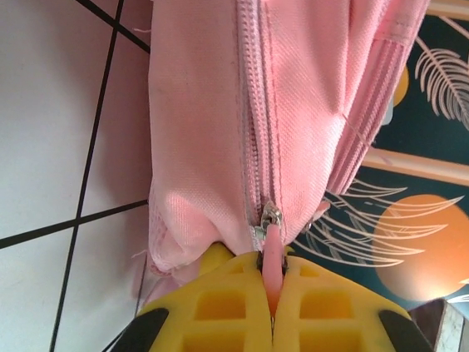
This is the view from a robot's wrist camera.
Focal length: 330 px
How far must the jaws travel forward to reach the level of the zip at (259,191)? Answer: About 0.018 metres, forward only.
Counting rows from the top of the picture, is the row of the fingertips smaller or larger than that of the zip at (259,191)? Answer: The row number is larger for the fingertips.
